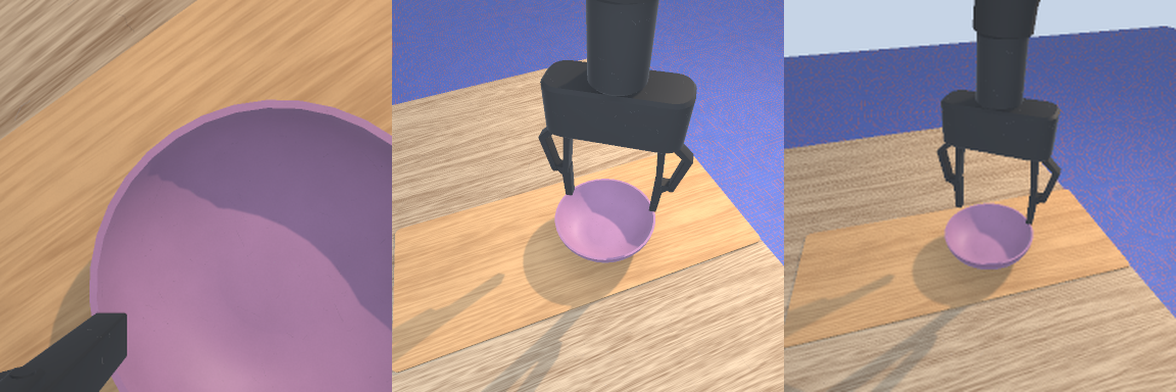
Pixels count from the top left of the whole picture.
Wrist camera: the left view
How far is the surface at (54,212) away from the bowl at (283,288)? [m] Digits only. 0.12
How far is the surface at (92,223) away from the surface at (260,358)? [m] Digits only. 0.10
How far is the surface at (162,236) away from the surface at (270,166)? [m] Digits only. 0.06
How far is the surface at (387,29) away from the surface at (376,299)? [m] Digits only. 0.12
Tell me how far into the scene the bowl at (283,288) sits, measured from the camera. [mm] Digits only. 221
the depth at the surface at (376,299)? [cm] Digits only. 21
